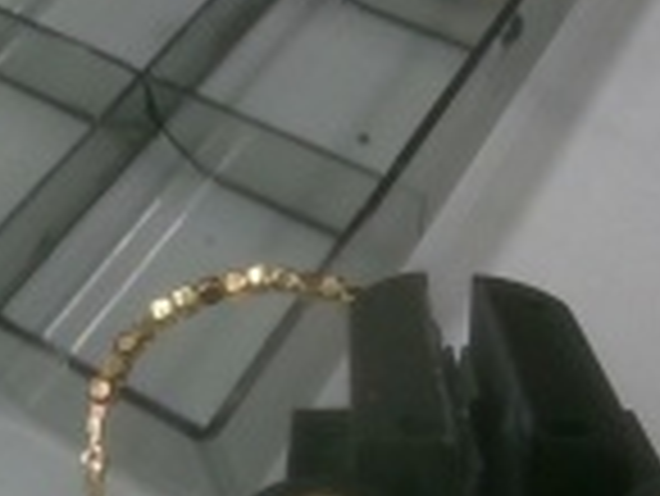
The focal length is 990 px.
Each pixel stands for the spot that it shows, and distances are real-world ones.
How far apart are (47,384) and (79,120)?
0.082 metres

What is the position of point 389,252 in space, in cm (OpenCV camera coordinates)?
(1.0, 0.1, 17.1)

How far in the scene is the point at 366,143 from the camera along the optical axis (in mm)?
212

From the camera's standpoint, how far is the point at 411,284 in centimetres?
10.8

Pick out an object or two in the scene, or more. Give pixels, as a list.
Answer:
- gold bracelet (120, 352)

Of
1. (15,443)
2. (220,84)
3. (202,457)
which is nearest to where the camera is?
(202,457)

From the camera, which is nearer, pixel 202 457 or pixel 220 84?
pixel 202 457

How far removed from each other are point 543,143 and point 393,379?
0.439 ft

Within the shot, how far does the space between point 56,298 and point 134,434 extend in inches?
2.26

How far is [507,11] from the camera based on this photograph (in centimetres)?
17.0

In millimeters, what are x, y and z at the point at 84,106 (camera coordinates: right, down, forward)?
(-53, -30, 215)

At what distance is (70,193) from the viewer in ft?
0.624

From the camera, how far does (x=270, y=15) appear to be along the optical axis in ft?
0.760

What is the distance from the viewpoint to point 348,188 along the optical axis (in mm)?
182

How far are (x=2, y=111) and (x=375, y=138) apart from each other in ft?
0.269

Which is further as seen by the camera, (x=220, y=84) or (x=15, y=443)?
(x=220, y=84)

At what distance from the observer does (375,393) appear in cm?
8.5

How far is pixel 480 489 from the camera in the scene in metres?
0.086
